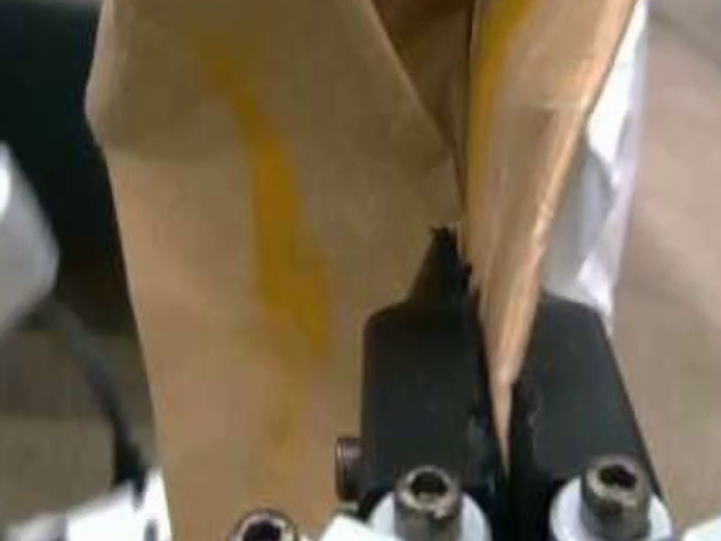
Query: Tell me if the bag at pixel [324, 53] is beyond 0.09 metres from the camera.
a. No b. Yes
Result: b
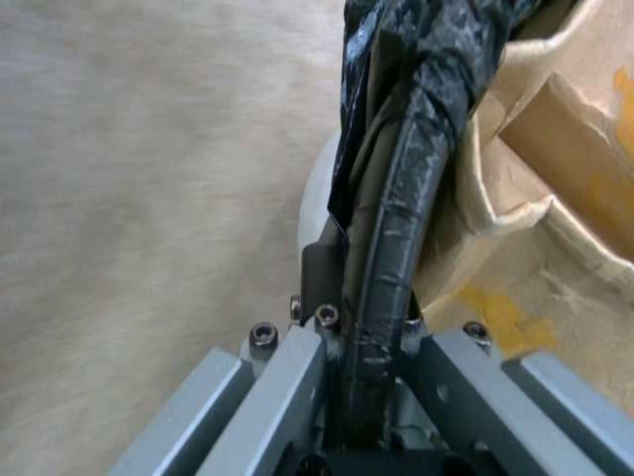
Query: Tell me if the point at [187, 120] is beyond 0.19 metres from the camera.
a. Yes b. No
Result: a
